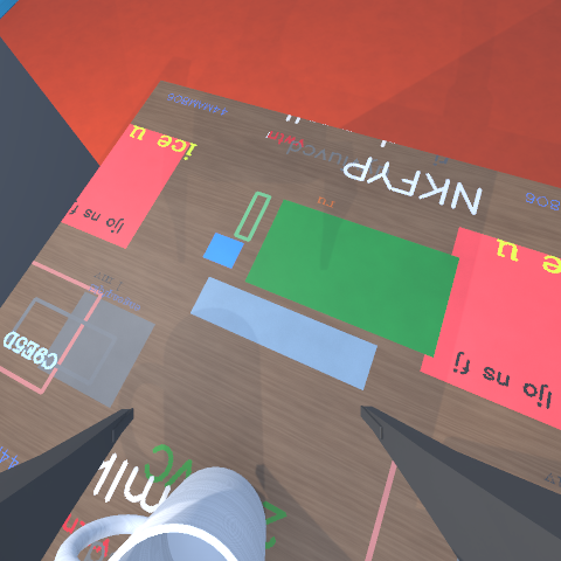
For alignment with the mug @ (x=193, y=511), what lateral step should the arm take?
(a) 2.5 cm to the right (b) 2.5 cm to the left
b
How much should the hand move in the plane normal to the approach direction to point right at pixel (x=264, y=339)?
1.5 cm to the right and 1.5 cm up
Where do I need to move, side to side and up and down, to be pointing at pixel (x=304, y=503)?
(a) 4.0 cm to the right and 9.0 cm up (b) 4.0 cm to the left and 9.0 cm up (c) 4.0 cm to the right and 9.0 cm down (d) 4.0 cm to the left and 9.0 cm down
c
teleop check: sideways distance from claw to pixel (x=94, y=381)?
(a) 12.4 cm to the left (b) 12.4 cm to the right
a
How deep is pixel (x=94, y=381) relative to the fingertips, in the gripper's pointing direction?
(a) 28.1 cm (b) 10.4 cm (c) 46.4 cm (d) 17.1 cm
b
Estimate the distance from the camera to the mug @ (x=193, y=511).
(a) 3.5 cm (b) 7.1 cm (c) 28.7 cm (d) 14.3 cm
d
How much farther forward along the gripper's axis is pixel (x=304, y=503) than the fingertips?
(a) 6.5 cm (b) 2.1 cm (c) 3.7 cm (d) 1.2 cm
a
